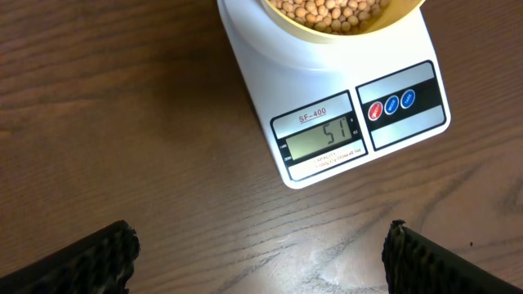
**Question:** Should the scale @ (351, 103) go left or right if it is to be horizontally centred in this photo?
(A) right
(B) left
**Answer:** (B) left

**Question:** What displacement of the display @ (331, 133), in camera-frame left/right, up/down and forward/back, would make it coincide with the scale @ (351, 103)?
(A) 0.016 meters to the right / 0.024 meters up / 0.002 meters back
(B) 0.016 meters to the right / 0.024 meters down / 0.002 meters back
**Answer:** (A) 0.016 meters to the right / 0.024 meters up / 0.002 meters back

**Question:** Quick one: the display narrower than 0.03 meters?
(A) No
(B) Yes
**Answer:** (B) Yes

